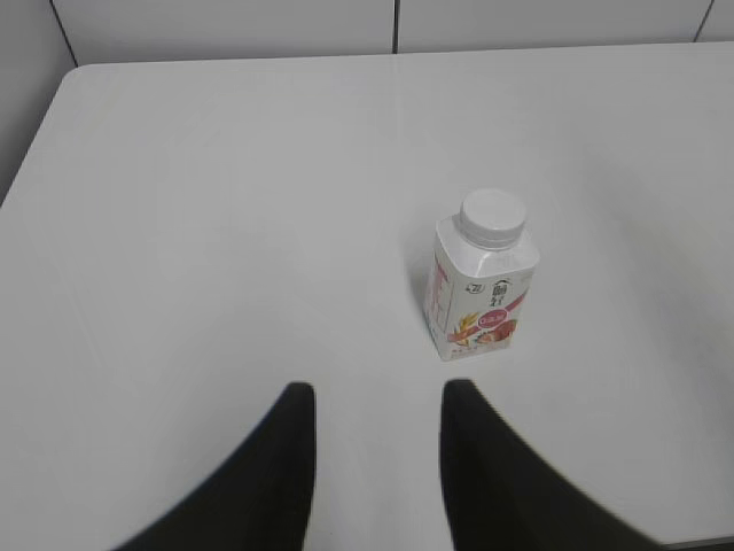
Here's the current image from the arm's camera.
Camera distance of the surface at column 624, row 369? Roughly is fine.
~381 millimetres
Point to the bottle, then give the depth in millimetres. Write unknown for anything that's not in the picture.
column 479, row 294, 347 millimetres
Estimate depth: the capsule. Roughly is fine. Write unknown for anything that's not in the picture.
unknown
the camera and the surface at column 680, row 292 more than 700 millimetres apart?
no
